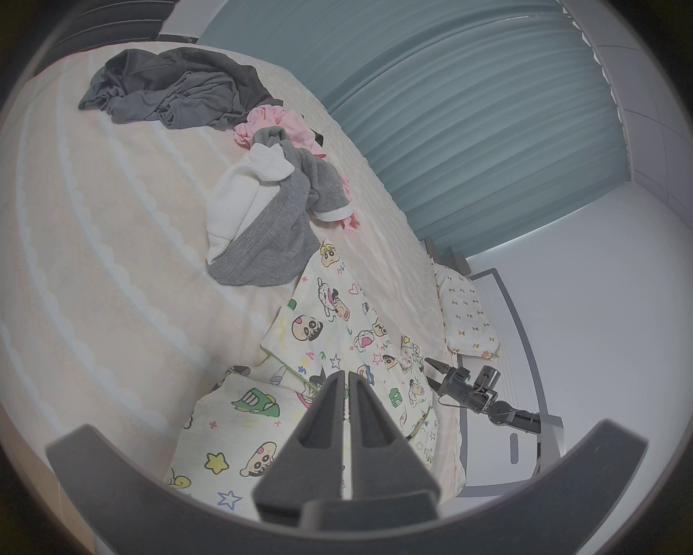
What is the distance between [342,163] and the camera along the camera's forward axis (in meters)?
0.66

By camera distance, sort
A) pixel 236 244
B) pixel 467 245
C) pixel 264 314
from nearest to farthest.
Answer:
pixel 236 244, pixel 264 314, pixel 467 245

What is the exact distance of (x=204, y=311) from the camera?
0.570ft

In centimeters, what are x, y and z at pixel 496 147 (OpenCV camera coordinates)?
(108.3, -93.5, 93.9)

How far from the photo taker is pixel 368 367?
13.69 inches

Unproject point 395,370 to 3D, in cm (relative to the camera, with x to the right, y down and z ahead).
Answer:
(11.4, 21.2, 39.3)

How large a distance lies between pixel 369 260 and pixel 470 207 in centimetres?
136.9

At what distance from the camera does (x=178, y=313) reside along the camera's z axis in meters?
0.15

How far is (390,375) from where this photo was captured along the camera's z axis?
1.243 ft

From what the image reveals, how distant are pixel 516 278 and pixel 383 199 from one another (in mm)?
1184

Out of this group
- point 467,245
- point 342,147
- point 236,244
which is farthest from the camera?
point 467,245

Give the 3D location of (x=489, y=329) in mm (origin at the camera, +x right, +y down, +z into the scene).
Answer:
(854, 308, 923)

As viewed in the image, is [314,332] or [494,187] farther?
[494,187]

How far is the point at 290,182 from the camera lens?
25.4 centimetres

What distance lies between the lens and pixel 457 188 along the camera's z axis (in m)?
1.23

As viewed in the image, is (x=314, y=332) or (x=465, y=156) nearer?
(x=314, y=332)

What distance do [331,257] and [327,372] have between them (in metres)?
0.19

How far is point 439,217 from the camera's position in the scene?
4.689ft

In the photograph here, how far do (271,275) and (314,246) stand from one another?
10.3 centimetres

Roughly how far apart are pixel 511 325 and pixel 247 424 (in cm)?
139.5

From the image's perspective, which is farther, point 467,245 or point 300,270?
point 467,245

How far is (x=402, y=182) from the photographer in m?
1.31

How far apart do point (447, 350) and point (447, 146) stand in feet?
4.36
